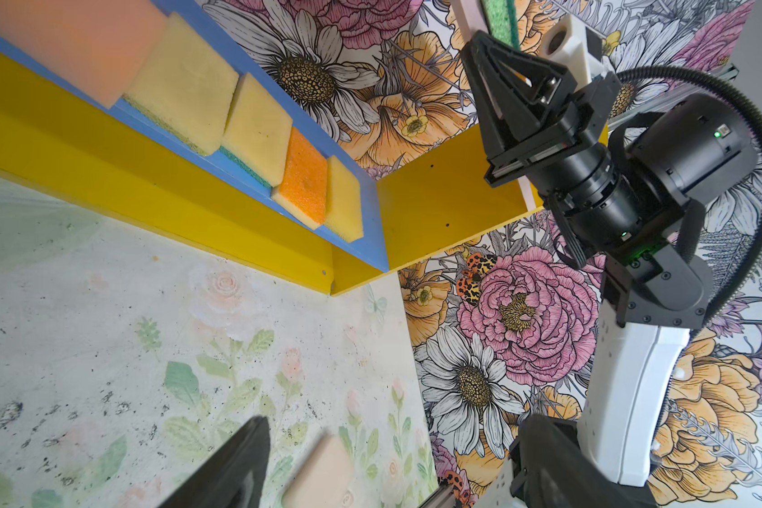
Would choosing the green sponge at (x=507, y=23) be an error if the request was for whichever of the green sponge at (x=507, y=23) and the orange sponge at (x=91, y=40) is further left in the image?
Yes
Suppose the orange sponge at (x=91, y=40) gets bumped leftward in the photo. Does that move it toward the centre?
No
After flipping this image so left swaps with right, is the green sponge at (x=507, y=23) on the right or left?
Left
